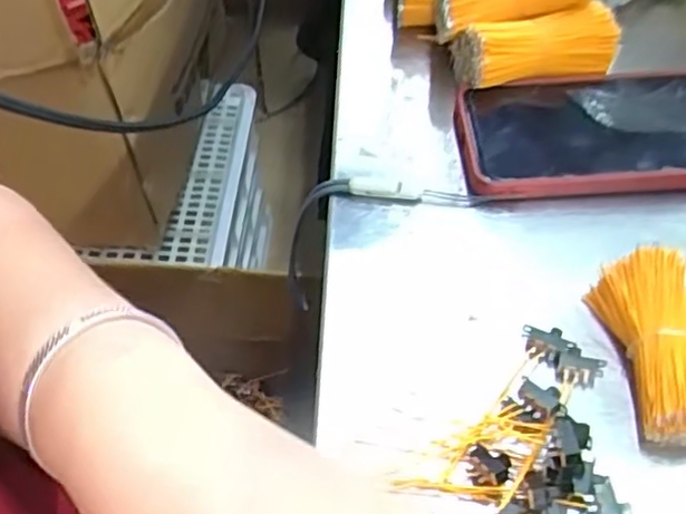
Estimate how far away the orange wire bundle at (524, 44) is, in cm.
39.9
